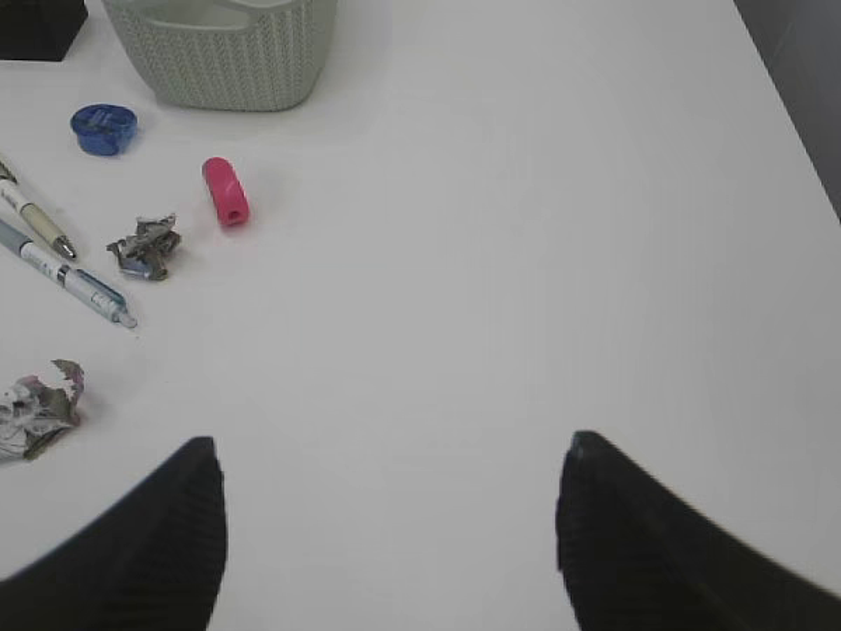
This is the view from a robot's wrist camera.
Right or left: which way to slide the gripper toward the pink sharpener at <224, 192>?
Left, I think.

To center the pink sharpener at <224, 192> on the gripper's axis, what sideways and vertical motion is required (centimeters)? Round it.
It's 10 cm left and 4 cm down.

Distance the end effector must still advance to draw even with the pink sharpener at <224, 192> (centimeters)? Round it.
It's 32 cm.

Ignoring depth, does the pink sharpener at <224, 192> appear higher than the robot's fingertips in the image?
Yes.

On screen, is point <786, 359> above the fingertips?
Yes.

